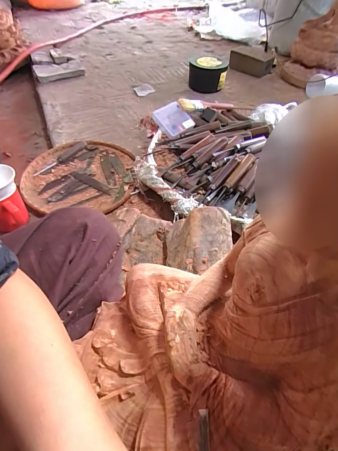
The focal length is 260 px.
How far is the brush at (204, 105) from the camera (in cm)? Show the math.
Opposite edges: (177, 102), (233, 108)
Actual size parallel to the image plane ≈ 16.7 cm
Apparent size = sqrt((233 - 177)^2 + (108 - 102)^2) = 56 px
Depth = focal length * actual size / apparent size = 260 * 16.7 / 56 = 77.5 cm
